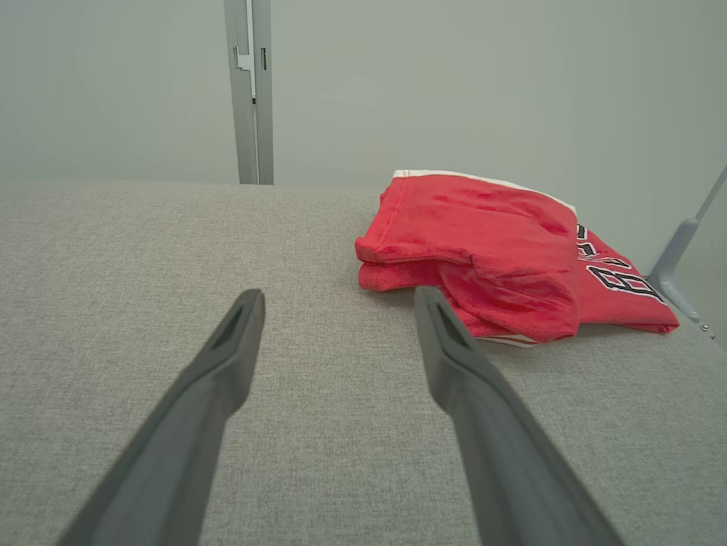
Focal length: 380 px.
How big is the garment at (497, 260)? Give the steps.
True span ≈ 25.3 cm
Edge pixels: (374, 221), (674, 316)
Span in the image = √((674 − 374)² + (316 − 221)²) = 315 px
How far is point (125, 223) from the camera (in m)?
0.363
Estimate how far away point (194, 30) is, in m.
0.591
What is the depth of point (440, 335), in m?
0.092
